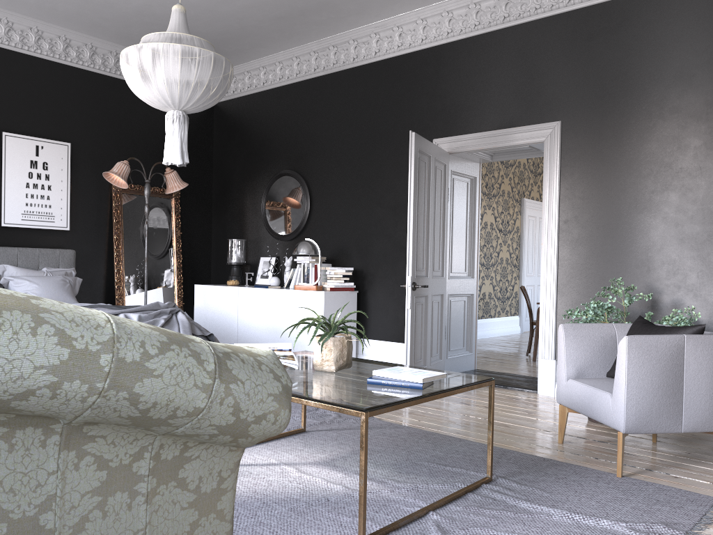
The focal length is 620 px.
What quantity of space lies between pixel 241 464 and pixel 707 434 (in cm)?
331

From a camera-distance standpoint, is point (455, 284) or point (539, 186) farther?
point (539, 186)

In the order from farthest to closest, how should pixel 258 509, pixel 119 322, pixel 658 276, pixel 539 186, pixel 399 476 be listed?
pixel 539 186 > pixel 658 276 > pixel 399 476 > pixel 258 509 > pixel 119 322

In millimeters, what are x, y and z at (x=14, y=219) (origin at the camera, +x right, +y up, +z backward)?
(-3869, 688, -6994)

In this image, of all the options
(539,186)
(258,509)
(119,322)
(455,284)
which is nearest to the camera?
(119,322)

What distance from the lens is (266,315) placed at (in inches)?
289

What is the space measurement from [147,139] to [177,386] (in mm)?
7806

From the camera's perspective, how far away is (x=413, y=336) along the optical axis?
5.60m

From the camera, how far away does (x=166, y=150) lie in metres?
4.42

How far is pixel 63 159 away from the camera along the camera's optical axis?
291 inches

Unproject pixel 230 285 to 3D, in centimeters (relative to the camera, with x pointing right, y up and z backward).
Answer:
(-167, -7, -814)

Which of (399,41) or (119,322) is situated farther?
(399,41)

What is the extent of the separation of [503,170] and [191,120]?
5.46 meters

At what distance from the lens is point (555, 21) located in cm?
571

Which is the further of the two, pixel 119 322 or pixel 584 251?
pixel 584 251

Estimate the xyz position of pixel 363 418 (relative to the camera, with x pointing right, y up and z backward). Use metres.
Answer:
(0.03, -0.56, -2.49)

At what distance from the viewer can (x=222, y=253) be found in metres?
8.94

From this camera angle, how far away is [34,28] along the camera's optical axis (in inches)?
278

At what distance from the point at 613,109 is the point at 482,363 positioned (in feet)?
11.4

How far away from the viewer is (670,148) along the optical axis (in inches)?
200

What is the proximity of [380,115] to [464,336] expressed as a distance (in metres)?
2.68

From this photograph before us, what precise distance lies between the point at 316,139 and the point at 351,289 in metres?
2.03

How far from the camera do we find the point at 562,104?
18.6 ft
